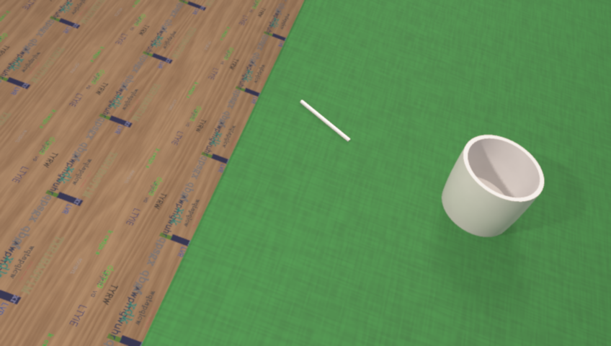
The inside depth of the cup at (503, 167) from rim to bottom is 44 mm.
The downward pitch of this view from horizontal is 47 deg.
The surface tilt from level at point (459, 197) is 86 deg.
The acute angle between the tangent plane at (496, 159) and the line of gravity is 3 deg.
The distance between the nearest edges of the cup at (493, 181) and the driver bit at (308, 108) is 85 mm.
